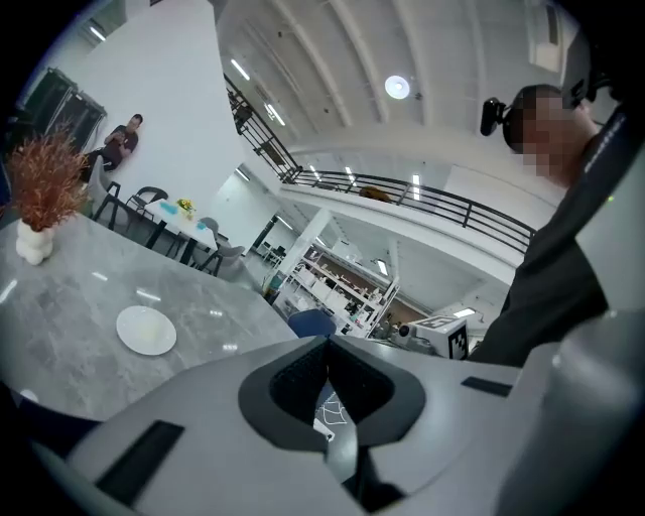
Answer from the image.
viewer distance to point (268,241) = 6320 millimeters
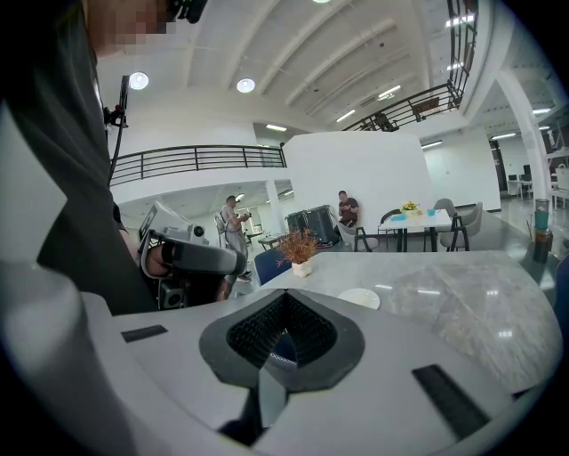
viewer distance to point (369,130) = 3646 millimeters
